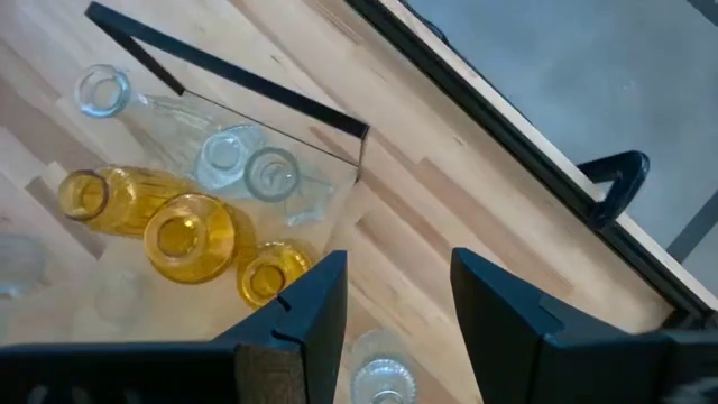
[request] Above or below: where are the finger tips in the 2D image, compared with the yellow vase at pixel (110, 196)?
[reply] Below.
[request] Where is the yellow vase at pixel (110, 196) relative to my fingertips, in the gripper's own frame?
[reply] 19.3 cm to the left / 3.1 cm down / 14.6 cm forward.
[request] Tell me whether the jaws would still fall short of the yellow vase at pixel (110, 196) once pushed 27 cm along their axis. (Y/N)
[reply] N
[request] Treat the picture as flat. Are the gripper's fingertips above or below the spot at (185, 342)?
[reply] Above.
